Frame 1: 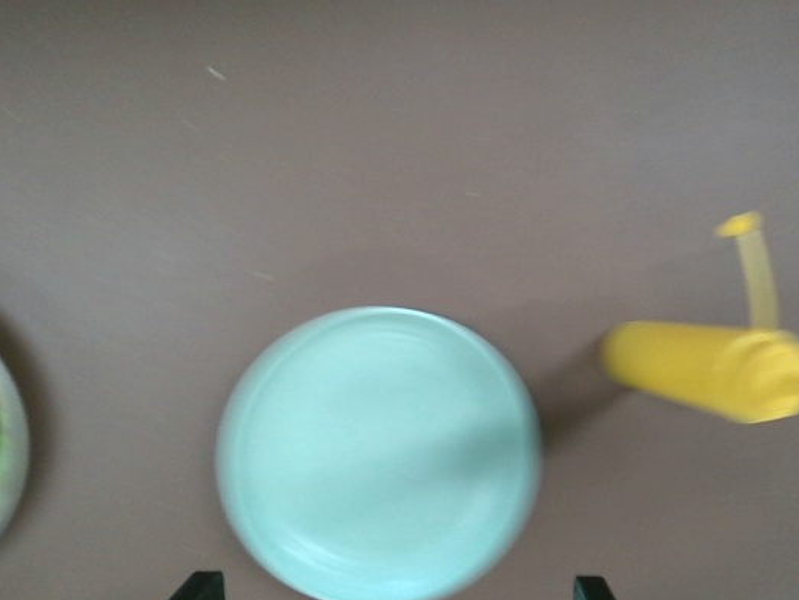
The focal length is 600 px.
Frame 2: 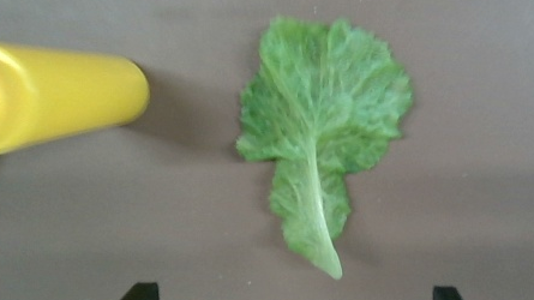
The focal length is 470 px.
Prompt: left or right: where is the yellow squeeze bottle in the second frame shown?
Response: Left.

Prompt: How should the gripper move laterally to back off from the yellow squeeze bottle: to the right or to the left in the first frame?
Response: Left.

